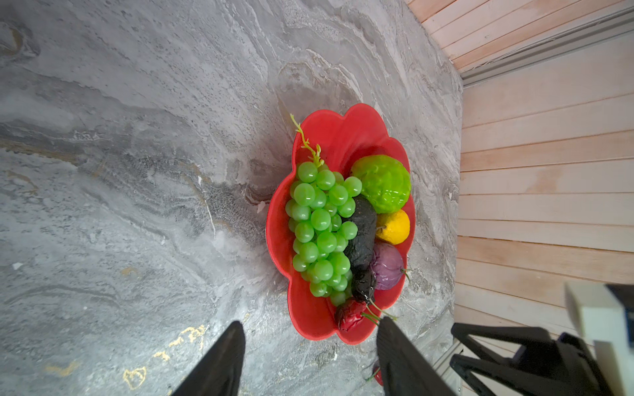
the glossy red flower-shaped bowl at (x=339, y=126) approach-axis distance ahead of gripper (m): 0.189
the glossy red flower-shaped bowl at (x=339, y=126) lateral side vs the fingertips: right
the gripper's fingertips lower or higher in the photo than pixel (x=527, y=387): higher
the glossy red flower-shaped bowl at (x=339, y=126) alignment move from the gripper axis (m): 0.035 to the right and 0.050 up
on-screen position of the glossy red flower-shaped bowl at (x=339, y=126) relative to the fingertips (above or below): above
